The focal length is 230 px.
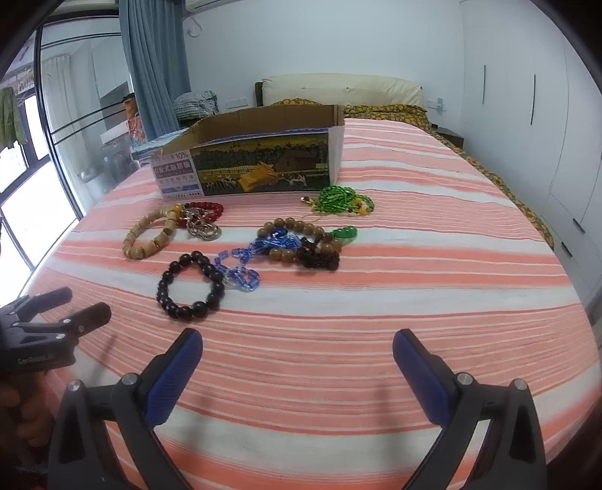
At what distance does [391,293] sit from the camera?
0.551 feet

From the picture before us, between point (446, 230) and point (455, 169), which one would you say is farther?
point (455, 169)

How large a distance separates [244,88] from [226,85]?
0.715 ft

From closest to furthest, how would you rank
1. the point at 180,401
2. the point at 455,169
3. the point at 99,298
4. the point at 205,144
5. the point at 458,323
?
the point at 180,401
the point at 458,323
the point at 99,298
the point at 205,144
the point at 455,169

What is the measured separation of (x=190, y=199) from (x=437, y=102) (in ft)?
9.340

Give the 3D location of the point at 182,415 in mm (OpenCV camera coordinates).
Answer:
(-72, 98, 109)

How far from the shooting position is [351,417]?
10.7 centimetres

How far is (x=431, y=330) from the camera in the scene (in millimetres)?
139

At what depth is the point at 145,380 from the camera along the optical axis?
2.40 inches

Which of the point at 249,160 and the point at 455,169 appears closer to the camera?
the point at 249,160

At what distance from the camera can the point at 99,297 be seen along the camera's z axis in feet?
0.612

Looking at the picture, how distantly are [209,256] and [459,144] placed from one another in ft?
9.005

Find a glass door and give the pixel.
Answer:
(49,151)

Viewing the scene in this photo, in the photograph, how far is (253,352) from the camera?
0.470 feet

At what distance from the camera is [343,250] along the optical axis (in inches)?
8.17

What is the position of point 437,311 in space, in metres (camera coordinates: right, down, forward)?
(0.107, 0.039, 0.149)

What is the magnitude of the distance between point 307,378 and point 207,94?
276.9 cm

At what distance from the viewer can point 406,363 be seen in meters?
0.087
